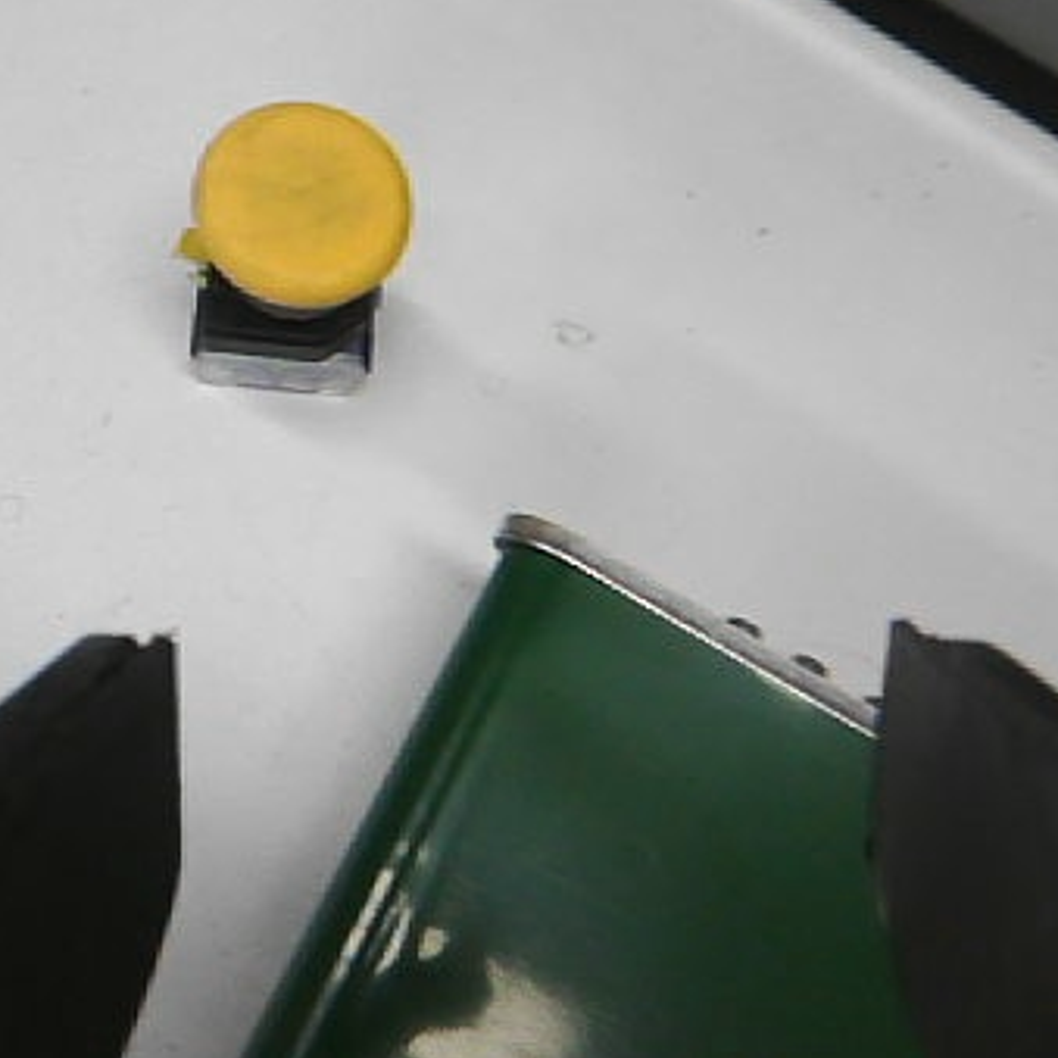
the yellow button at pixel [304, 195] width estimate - 3.8cm
